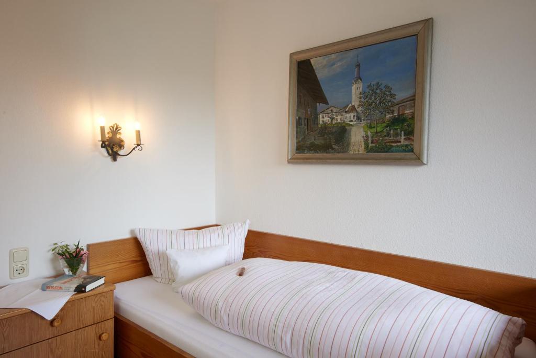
depth of the framed painting at (x=361, y=98) ... 6.0 feet
distance camera to point (x=416, y=36) ... 5.5 feet
depth reading for point (x=448, y=82) ... 5.3 feet
real distance point (x=448, y=82) to the framed painting at (x=361, y=98) ... 1.2 feet
point (x=416, y=36) / point (x=275, y=94) distance ... 2.6 feet
point (x=275, y=94) distance to camera ... 7.2 feet
depth at point (x=249, y=130) ... 7.6 feet
